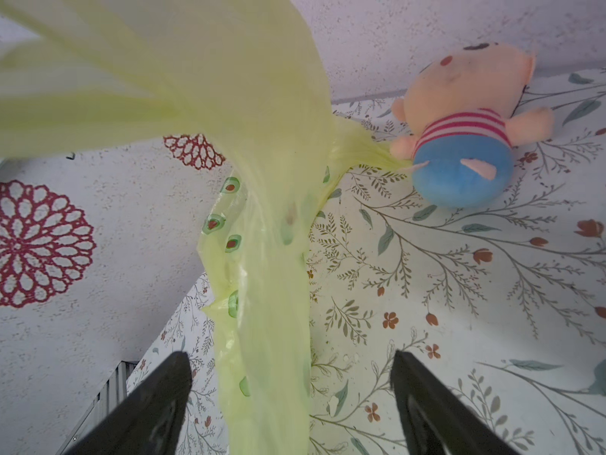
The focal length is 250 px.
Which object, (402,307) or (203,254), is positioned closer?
(402,307)

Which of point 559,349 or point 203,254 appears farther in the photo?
point 203,254

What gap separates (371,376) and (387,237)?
14.8 centimetres

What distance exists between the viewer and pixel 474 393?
0.684 feet

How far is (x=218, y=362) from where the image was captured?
14.65 inches

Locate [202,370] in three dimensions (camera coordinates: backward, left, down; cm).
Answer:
(-39.8, 16.0, 21.0)

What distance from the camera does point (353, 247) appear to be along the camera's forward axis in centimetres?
34.9

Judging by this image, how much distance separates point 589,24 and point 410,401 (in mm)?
432

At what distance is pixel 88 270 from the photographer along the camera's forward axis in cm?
47.9

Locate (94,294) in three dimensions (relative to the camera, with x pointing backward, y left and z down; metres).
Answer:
(-0.496, 0.422, 0.126)

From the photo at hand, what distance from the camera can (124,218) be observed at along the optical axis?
1.618 ft

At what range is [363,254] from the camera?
0.33 metres

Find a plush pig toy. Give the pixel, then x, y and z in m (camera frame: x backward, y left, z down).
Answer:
(458, 130), at (-0.248, -0.148, -0.087)

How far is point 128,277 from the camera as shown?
526 mm

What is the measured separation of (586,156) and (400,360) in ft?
0.95

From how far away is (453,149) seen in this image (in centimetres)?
24.2

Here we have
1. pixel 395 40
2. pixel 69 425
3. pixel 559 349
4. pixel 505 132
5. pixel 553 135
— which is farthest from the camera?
pixel 69 425

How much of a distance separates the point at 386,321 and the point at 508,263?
0.396ft
